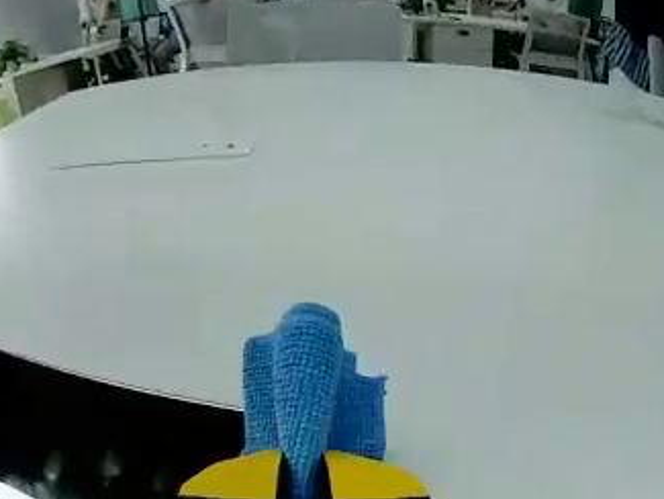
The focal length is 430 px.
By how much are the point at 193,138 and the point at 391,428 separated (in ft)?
1.55

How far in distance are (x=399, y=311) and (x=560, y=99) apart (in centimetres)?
67.2

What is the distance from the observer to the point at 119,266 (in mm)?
296

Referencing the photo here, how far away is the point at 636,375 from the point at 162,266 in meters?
0.32

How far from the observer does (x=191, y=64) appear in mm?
2060

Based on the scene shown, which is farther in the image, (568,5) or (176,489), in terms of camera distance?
(568,5)

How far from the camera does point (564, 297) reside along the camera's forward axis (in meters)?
0.25

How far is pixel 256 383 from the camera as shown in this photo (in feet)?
0.41

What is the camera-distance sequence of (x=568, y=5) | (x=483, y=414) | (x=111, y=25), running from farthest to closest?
(x=111, y=25) → (x=568, y=5) → (x=483, y=414)

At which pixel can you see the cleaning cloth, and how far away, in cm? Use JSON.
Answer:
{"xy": [307, 377], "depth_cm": 11.5}

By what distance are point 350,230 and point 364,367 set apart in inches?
5.36

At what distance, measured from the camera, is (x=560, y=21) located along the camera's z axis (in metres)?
2.21

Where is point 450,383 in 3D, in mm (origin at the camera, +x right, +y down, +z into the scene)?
(61, 66, 204)

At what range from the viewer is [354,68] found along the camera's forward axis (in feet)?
2.90

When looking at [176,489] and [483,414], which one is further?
[483,414]

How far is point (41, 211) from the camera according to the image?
15.35 inches

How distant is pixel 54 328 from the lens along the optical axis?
0.786 ft

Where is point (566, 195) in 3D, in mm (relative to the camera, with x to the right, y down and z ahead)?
(231, -53, 376)
